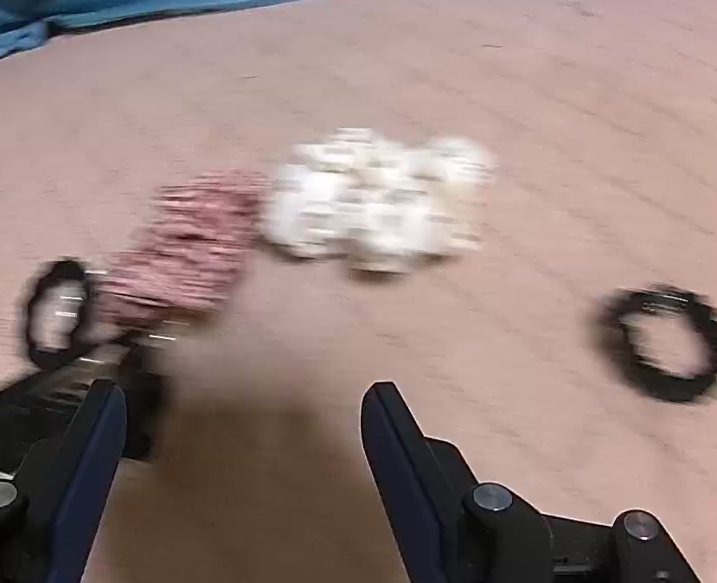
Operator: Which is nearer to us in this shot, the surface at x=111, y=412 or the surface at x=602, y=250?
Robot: The surface at x=111, y=412
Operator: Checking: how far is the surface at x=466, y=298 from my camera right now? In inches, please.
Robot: 8.6 inches
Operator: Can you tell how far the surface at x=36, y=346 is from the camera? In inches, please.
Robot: 8.7 inches
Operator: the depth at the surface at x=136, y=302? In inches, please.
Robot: 6.8 inches
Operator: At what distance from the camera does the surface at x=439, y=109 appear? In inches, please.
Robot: 11.0 inches
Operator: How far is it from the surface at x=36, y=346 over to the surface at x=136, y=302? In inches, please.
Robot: 3.6 inches
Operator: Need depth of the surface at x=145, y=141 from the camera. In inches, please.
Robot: 11.7 inches
